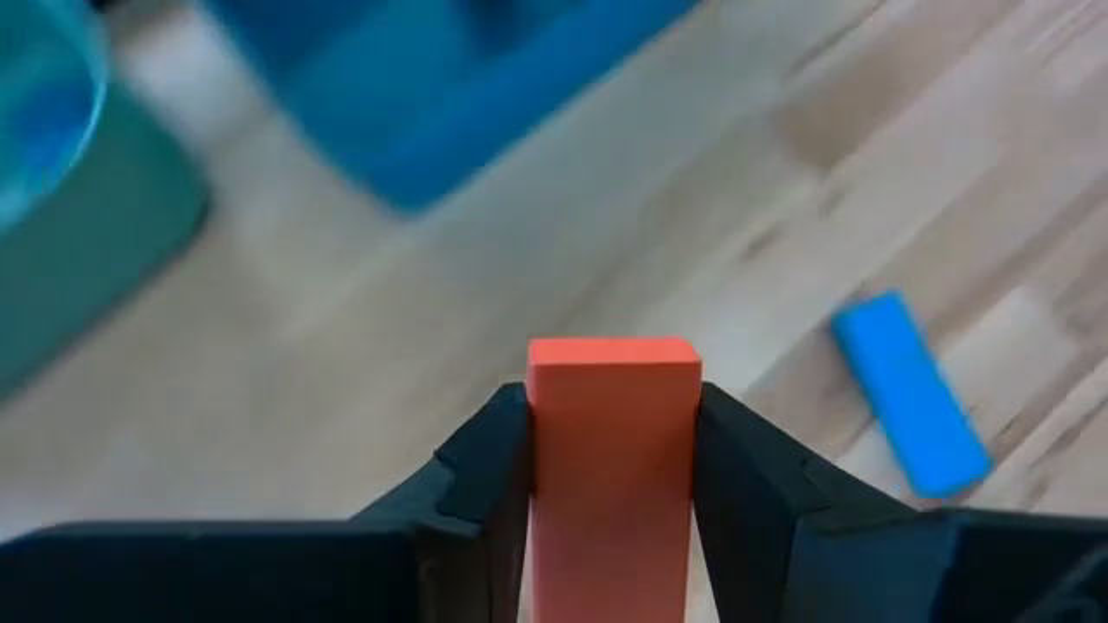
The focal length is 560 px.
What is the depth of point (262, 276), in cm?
23.4
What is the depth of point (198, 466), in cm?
21.8
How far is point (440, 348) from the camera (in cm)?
22.8
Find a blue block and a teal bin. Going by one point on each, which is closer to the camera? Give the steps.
Blue block: at (940, 450), depth ≈ 20.8 cm
Teal bin: at (101, 187), depth ≈ 17.1 cm
Depths: 17.1 < 20.8
Closer to the camera: teal bin
